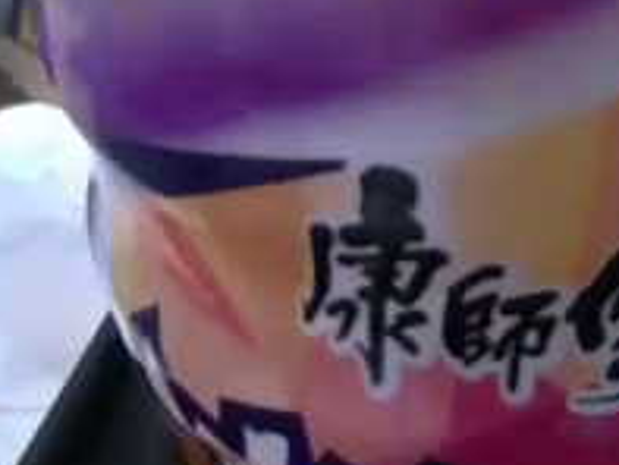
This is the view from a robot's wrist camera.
The direct distance between the surface at (240, 221) and the surface at (136, 246) works out to 0.5 inches.
The surface at (614, 347) lies at roughly 2.5 inches from the camera.
Relative to the camera, the surface at (526, 344) sits at a depth of 2.5 inches.
Along the camera's viewing axis, the surface at (240, 221) is 2.5 inches out.
The Euclidean distance from the surface at (601, 325) to the surface at (268, 381) measures 0.9 inches.
